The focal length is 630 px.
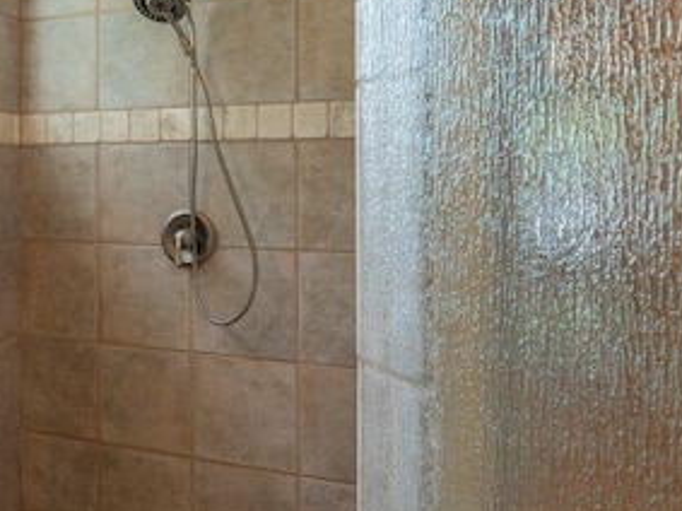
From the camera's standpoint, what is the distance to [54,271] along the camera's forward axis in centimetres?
156

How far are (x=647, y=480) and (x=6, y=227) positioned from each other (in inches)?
57.3

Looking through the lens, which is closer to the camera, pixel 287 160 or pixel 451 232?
pixel 451 232

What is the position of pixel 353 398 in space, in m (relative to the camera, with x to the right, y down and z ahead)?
(0.00, 0.31, 1.53)

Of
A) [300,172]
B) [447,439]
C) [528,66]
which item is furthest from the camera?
[300,172]

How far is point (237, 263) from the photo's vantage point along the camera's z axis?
1525 millimetres

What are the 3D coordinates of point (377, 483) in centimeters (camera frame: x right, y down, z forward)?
(3, 23, 74)

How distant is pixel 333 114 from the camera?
1.47m

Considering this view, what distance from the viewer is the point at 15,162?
1521 millimetres

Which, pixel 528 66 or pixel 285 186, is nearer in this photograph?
pixel 528 66

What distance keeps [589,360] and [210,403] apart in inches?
46.3

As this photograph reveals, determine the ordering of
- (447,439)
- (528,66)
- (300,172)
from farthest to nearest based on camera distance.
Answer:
1. (300,172)
2. (447,439)
3. (528,66)

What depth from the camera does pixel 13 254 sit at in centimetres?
153

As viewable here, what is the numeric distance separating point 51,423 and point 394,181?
135 centimetres

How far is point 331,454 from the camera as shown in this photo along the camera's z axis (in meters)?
1.55

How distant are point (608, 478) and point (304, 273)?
3.34ft

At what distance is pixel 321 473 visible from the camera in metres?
1.56

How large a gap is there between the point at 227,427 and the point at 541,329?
1148mm

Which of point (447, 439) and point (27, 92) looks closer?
point (447, 439)

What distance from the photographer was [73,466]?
63.5 inches

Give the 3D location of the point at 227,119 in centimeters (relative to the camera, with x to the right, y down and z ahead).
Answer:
(-28, -33, 148)

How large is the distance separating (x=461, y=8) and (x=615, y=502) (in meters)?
0.40

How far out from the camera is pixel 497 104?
573 millimetres
